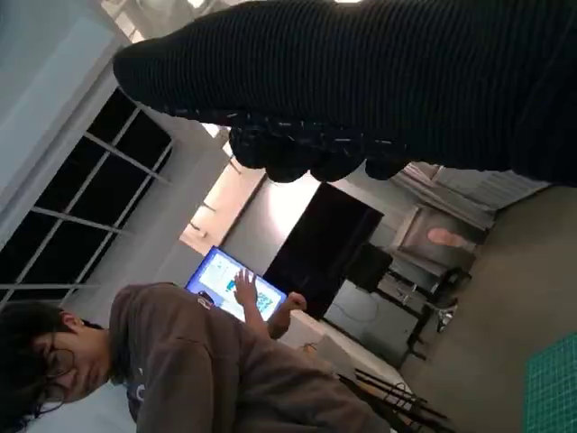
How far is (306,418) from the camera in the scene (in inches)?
22.70

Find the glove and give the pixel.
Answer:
(380,80)

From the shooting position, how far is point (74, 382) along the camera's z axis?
1.921 feet

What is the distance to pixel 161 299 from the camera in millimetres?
652

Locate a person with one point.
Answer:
[206, 370]

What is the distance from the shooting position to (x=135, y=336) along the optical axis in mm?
625

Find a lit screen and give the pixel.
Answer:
[220,272]

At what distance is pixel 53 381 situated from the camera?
55.9 centimetres
